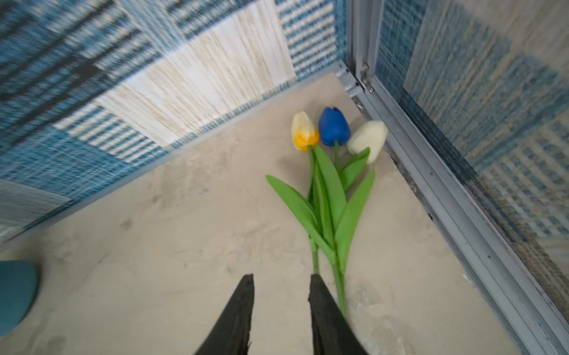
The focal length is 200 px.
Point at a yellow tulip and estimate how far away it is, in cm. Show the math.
Position in the image: (303, 130)
Edges: (293, 117), (311, 145)
Size in pixels = sqrt((311 - 293)^2 + (145 - 117)^2) = 33 px
Physical size ≈ 3.9 cm
Depth = focal length * physical size / size in pixels = 200 * 3.9 / 33 = 23.6 cm
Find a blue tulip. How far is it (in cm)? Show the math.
Position in the image: (332, 124)
Edges: (334, 107), (334, 143)
Size in pixels = 143 - 107 = 36 px
Physical size ≈ 4.0 cm
Depth = focal length * physical size / size in pixels = 200 * 4.0 / 36 = 22.2 cm
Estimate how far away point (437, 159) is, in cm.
25.1
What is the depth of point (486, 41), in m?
0.15
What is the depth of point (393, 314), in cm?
17.9
